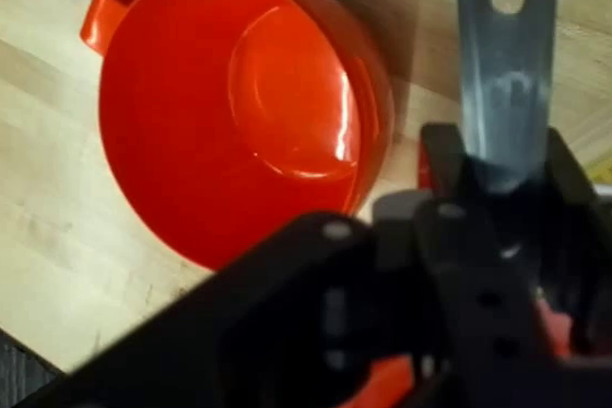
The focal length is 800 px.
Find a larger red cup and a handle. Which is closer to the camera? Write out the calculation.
Larger red cup: at (244, 71), depth ≈ 42.4 cm
Handle: at (506, 38), depth ≈ 14.3 cm
Depths: 14.3 < 42.4
Answer: handle
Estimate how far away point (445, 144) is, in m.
0.159
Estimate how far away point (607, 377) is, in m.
0.094
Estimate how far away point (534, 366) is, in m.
0.086
